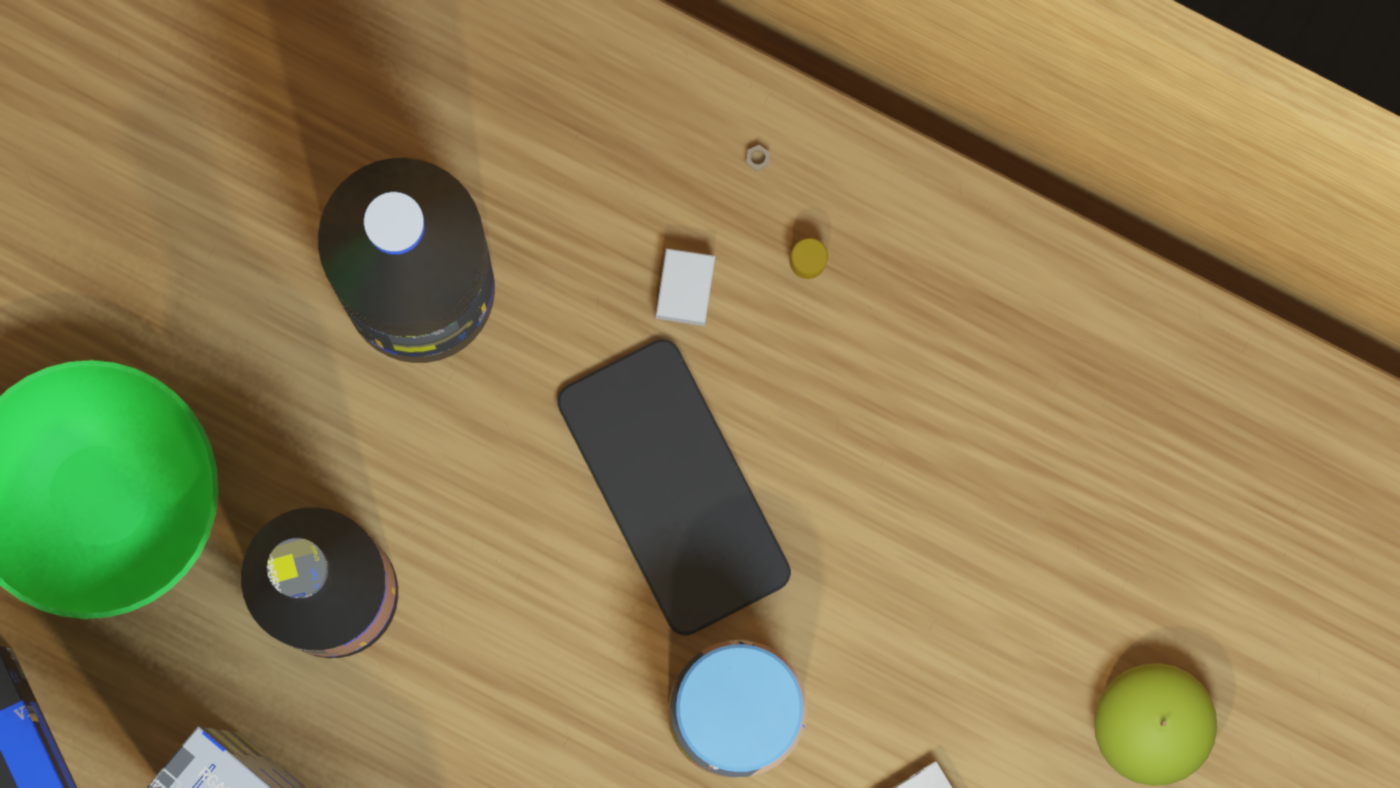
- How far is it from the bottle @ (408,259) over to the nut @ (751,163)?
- around 1.1 feet
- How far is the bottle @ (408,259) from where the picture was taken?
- around 7.7 feet
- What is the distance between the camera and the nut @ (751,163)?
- around 8.6 feet
